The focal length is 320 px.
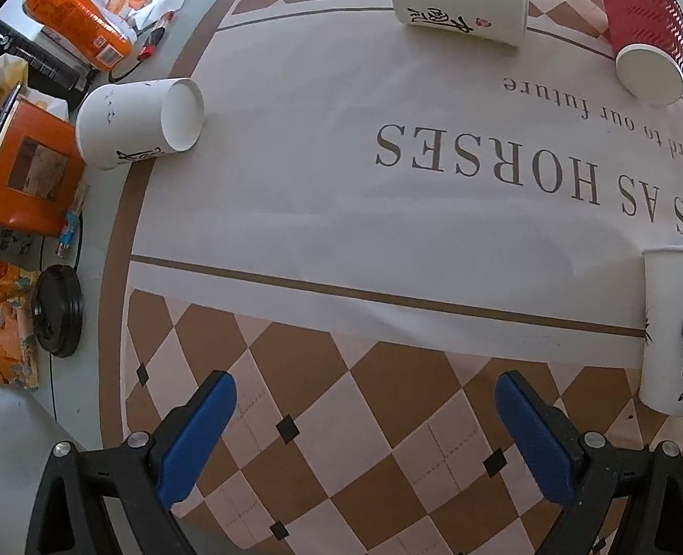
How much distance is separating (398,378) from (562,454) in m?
0.106

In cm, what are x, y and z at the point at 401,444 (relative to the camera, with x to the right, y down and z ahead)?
(3.1, 9.1, 15.4)

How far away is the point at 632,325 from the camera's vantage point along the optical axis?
0.426 feet

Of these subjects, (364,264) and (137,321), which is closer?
(364,264)

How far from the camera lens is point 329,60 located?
0.622 ft

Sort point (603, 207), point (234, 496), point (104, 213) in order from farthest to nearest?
1. point (104, 213)
2. point (234, 496)
3. point (603, 207)

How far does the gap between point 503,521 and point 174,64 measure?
18.09 inches

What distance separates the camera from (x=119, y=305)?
20.6 cm

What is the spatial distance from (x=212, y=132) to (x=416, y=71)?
150 millimetres

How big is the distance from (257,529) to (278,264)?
186 mm

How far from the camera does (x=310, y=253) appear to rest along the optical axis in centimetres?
17.6

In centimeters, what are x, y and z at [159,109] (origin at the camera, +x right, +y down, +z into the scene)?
(-11.8, -10.6, 15.7)

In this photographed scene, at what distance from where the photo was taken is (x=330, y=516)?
156 mm

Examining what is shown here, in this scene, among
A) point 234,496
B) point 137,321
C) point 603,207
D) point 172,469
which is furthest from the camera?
point 137,321

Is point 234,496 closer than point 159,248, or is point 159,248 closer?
point 234,496

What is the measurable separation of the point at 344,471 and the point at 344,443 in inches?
0.76

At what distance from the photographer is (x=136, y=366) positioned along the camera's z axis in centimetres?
19.7

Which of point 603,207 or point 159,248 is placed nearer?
point 603,207

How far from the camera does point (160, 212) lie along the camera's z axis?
0.204m

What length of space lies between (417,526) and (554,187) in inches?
8.70

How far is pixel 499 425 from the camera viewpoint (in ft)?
0.471

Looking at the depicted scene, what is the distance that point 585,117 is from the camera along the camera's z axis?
147 mm

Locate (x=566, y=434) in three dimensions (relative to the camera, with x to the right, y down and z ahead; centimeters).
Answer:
(6.1, 4.4, 6.3)
